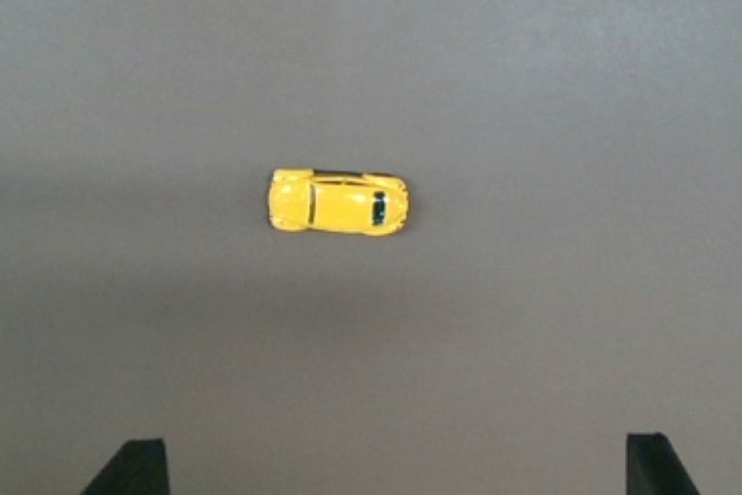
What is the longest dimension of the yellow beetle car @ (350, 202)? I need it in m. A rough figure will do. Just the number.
0.10
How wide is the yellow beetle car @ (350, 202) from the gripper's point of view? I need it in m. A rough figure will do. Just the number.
0.04
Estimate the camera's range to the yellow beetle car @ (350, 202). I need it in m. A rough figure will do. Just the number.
0.57
